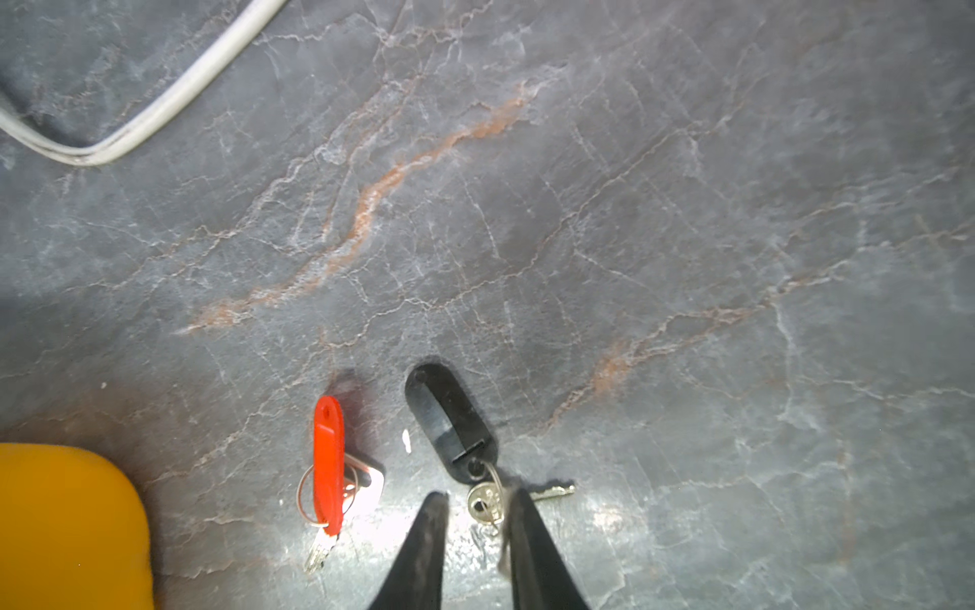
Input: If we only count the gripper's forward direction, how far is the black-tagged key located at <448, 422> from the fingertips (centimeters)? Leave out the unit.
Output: 3.7
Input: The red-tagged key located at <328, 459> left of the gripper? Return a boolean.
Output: True
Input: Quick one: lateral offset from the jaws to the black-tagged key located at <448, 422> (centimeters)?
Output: 1.2 left
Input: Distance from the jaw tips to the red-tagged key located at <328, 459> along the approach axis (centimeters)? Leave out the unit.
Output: 2.9
